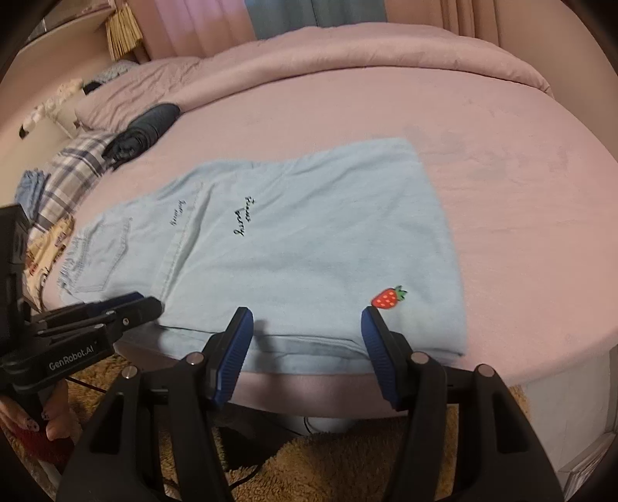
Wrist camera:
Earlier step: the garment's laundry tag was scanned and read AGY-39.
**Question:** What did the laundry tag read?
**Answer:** The laundry tag read AGY-39.

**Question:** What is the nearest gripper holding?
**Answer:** The nearest gripper's jaws are open and don't appear to be holding anything.

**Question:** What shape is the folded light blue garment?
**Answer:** Roughly rectangular

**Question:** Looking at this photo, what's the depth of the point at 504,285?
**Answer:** ~4.7 in

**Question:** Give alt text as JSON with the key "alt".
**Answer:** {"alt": "Open robot gripper facing a folded light blue garment on a pink bed"}

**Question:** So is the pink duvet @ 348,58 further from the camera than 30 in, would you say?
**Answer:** no

